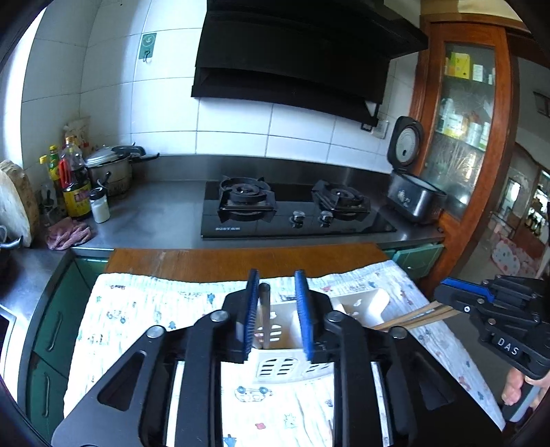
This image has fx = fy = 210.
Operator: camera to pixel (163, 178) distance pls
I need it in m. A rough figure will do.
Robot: approximately 0.86 meters
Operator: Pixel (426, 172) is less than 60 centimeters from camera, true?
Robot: no
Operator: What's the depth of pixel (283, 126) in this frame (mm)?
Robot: approximately 913 millimeters
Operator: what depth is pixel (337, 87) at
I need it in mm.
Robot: approximately 778 millimeters
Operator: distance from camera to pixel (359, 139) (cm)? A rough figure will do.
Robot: approximately 103 centimeters
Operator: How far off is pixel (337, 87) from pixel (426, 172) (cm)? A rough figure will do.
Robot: approximately 74 centimeters
